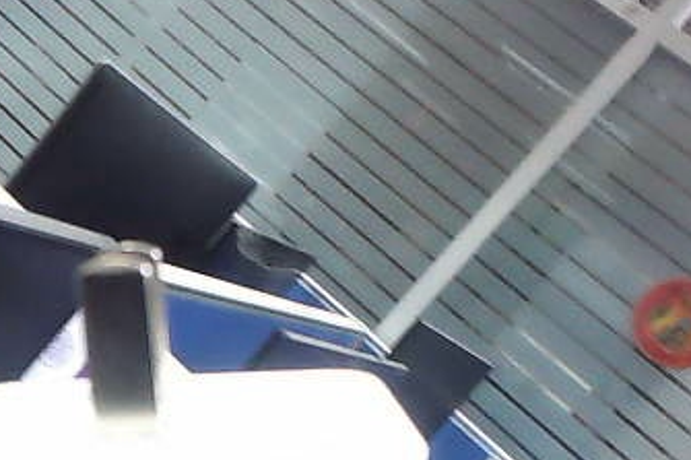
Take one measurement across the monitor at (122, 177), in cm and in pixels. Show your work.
Real size ≈ 28.2 cm
Endpoints: (54, 125), (211, 246)
Size in pixels = √((211 − 54)² + (246 − 125)²) = 198 px
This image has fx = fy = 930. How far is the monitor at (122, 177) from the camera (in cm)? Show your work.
Distance from the camera = focal length × real size / size in pixels = 930 × 28.2 / 198 = 132.5 cm
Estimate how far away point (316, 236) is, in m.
1.860
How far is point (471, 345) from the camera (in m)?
1.737
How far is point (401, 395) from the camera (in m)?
1.517
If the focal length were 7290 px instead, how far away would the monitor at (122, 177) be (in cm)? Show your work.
Distance from the camera = focal length × real size / size in pixels = 7290 × 28.2 / 198 = 1038.3 cm
